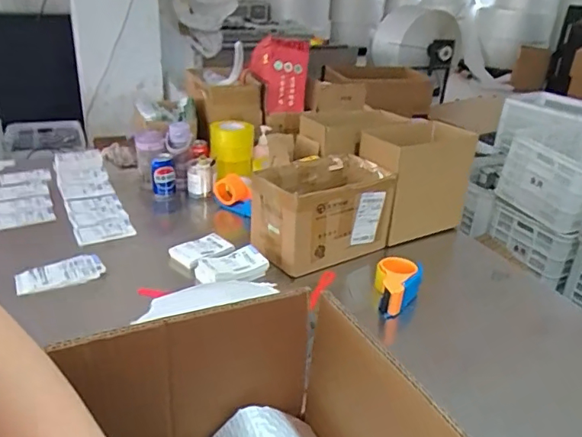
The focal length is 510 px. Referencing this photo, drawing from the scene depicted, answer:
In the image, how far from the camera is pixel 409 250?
1.284 metres

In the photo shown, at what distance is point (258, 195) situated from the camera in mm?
1097

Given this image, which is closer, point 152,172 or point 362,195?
point 362,195

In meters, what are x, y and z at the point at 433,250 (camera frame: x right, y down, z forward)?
(0.368, 0.084, 1.317)

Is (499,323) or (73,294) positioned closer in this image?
(73,294)

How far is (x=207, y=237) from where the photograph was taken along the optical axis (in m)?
1.172

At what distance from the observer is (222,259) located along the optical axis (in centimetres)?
109.5

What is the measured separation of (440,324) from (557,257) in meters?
1.193

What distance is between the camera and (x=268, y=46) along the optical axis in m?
1.498

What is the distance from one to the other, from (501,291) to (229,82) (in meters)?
0.931

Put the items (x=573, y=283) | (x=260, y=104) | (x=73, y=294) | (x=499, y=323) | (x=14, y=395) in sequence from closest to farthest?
(x=14, y=395), (x=73, y=294), (x=499, y=323), (x=260, y=104), (x=573, y=283)

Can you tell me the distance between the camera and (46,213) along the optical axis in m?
1.238

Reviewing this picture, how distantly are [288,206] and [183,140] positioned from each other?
1.554ft

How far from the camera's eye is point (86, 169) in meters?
1.435

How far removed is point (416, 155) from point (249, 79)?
0.602 meters

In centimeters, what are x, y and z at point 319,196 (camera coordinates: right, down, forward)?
(6.0, -4.5, 105.9)

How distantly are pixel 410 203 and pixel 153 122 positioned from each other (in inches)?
30.03

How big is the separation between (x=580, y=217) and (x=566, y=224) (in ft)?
0.186

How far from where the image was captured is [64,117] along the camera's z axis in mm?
2469

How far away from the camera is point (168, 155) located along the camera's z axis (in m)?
1.365

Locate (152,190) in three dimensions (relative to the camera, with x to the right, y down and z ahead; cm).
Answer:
(-38.9, -7.8, 141.9)

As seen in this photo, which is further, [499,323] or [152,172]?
[152,172]

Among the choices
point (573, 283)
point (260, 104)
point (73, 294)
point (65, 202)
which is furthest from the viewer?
point (573, 283)
